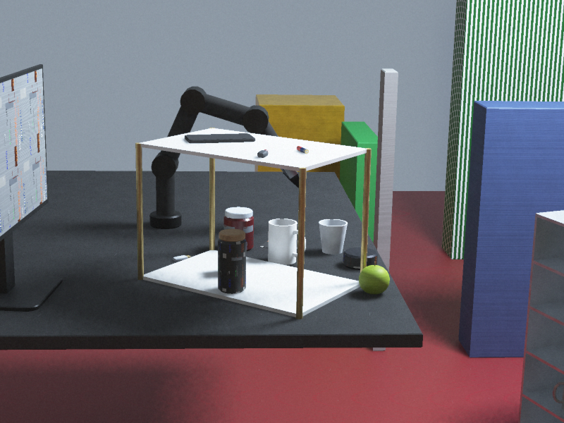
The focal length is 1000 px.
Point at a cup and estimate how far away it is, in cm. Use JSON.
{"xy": [333, 235], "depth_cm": 255.5}
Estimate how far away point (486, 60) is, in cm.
519.5
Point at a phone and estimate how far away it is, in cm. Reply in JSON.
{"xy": [219, 138], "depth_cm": 230.0}
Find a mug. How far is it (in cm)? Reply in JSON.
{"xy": [283, 241], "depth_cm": 246.2}
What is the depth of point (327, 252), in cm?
257.7
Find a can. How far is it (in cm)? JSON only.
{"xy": [354, 258], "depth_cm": 244.1}
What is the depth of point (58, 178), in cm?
339.8
